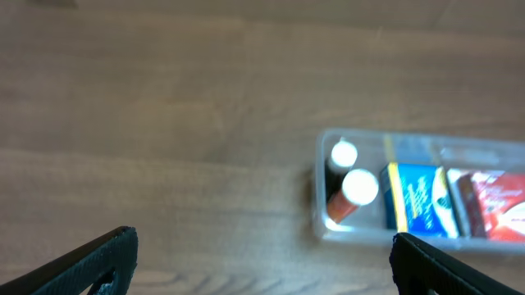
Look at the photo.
will need to grip the white cap located at 359,188, how wide is it
[cm]
Answer:
About 3.4 cm.
